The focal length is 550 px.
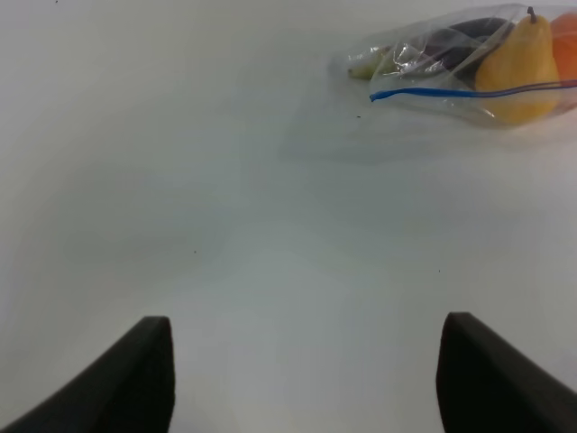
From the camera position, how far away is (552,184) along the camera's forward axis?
0.461 m

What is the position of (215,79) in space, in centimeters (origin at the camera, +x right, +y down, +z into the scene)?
(-7.0, -12.9, 53.3)

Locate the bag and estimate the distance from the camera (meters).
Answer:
(470, 69), 0.530 meters

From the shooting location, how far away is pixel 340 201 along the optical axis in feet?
1.455

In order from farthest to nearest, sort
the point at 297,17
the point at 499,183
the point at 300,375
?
the point at 297,17, the point at 499,183, the point at 300,375

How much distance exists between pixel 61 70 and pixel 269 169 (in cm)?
23.8

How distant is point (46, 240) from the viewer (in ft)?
1.368

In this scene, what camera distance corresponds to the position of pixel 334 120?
1.645 feet

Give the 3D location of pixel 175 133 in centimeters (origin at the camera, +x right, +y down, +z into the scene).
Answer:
(-10.0, -7.1, 48.8)

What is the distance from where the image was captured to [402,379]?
355mm

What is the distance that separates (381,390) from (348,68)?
1.060 feet

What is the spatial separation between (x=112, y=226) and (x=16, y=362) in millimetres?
115

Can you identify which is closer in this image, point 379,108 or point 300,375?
point 300,375

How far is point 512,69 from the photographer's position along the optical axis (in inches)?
19.55

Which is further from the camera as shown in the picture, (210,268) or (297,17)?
(297,17)

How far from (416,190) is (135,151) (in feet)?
0.790

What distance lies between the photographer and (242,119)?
50.0 centimetres

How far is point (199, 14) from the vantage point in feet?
1.966
